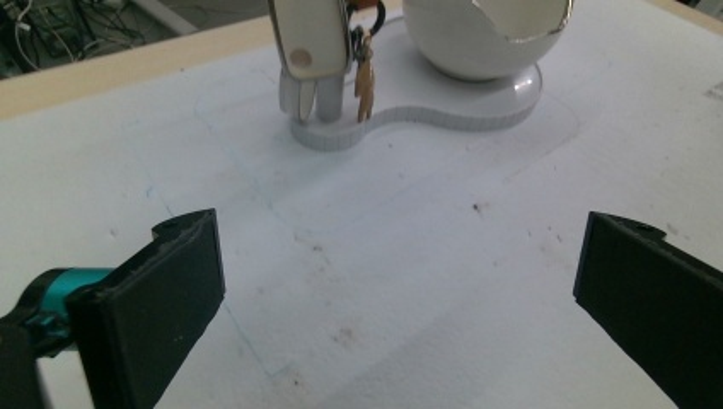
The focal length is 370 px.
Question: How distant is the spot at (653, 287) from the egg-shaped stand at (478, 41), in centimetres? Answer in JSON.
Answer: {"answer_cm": 24.2}

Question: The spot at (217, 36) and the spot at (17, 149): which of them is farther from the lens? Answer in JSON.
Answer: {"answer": "spot at (217, 36)"}

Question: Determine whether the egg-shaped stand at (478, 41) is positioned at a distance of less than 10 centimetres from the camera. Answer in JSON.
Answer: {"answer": false}

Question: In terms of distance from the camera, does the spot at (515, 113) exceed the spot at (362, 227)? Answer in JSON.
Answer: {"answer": true}

